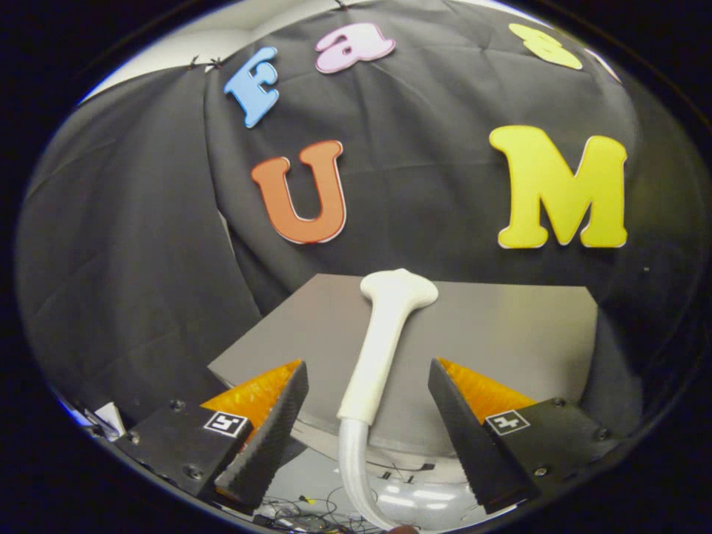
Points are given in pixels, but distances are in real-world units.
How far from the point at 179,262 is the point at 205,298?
0.498 feet

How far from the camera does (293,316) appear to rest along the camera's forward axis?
327mm

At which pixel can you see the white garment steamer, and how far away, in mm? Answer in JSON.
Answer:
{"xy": [380, 345], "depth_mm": 213}

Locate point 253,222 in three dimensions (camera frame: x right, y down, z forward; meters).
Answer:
(-0.297, -0.145, 0.633)

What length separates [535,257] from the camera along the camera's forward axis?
41.7cm

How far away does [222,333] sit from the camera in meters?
0.659

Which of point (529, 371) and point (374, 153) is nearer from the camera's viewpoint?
point (529, 371)

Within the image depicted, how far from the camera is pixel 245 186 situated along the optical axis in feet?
1.950

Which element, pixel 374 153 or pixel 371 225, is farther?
pixel 371 225

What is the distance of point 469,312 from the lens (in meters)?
0.271

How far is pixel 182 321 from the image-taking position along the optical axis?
0.546 meters

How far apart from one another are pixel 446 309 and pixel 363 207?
0.337 m

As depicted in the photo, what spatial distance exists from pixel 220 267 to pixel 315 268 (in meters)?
0.312

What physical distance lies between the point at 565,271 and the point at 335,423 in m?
0.573

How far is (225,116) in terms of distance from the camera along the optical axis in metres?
0.488

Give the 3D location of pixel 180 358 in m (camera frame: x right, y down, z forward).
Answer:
(-0.539, 0.311, 0.518)

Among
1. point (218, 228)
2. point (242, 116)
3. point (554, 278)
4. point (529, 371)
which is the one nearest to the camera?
point (529, 371)

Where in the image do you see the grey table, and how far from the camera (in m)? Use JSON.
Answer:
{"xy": [521, 334], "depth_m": 0.212}

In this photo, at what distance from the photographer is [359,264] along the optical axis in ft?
1.960
